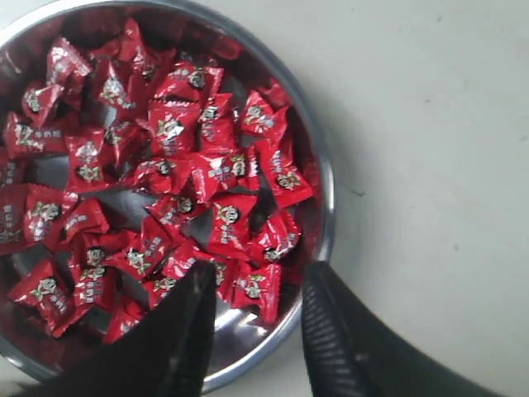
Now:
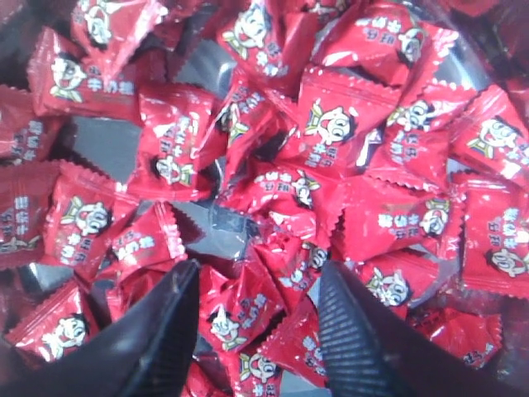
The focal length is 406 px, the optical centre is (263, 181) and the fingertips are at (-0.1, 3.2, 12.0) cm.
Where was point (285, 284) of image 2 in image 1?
[164, 222]
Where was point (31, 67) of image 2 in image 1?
[4, 133]
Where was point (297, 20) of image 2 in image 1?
[130, 78]
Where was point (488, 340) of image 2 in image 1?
[291, 231]
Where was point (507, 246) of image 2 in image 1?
[278, 171]
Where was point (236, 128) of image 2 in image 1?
[114, 139]
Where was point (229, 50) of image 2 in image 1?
[104, 102]
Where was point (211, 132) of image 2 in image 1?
[102, 144]
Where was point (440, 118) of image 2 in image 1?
[220, 111]
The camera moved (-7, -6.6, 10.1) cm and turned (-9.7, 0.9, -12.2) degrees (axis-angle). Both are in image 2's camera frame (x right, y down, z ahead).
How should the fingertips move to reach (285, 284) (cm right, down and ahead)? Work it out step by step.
Match in image 1: (164, 222)
Lens distortion: small
With the camera's turn undone = (164, 222) rotated by (9.7, -0.9, 12.2) degrees = (158, 131)
Disparity in y = 131 - 284 = -153 px
Pixels from centre = 131 - 181 = -50 px
Depth = (focal length * move down - pixels from centre * move ahead) / disparity = (406 * (-6.6) - (-50) * 10.1) / (-153) = (-2679.6 - (-505)) / (-153) = -2174.6 / (-153) = 14.2 cm
Right of the camera = (x - centre x) * depth / focal length = (285 - 263) * 14.2 / 406 = 0.8 cm
Down from the camera = (y - centre y) * depth / focal length = (284 - 181) * 14.2 / 406 = 3.6 cm
From the fingertips = (right, down, depth) - fingertips = (0.8, 3.6, 14.2) - (-0.1, 3.2, 12.0) = (0.9, 0.4, 2.2) cm
Between the fingers? no
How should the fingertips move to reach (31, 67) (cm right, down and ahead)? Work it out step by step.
Match in image 1: (4, 133)
Lens distortion: small
With the camera's turn undone = (4, 133) rotated by (9.7, -0.9, 12.2) degrees = (7, 2)
Disparity in y = 2 - 67 = -65 px
Pixels from centre = 2 - 181 = -179 px
Depth = (focal length * move down - pixels from centre * move ahead) / disparity = (406 * (-6.6) - (-179) * 10.1) / (-65) = (-2679.6 - (-1807.9)) / (-65) = -871.7 / (-65) = 13.4 cm
Right of the camera ≈ -7.5 cm
Down from the camera ≈ -3.7 cm
From the fingertips = (right, down, depth) - fingertips = (-7.5, -3.7, 13.4) - (-0.1, 3.2, 12.0) = (-7.4, -6.9, 1.4) cm
Between the fingers? no
